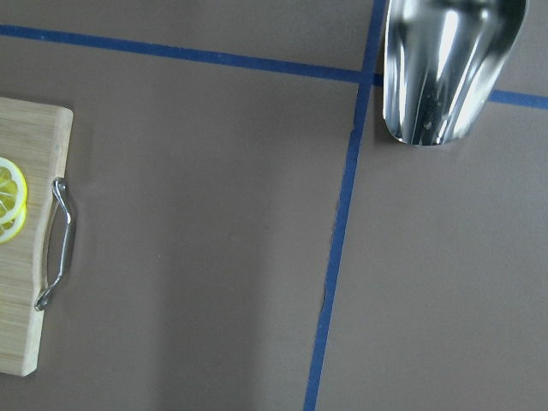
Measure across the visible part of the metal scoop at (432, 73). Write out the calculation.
True size ≈ 9.1 cm
Edges: (384, 73), (500, 73)
Size in the image = 500 - 384 = 116 px
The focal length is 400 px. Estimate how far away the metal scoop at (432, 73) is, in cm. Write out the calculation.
Distance from the camera = focal length · true size / size in the image = 400 · 9.1 / 116 = 31.4 cm
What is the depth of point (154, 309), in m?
0.355
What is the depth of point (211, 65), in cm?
34.5
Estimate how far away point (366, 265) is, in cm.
34.2
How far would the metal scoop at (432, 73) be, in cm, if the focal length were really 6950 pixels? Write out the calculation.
Distance from the camera = focal length · true size / size in the image = 6950 · 9.1 / 116 = 545.2 cm
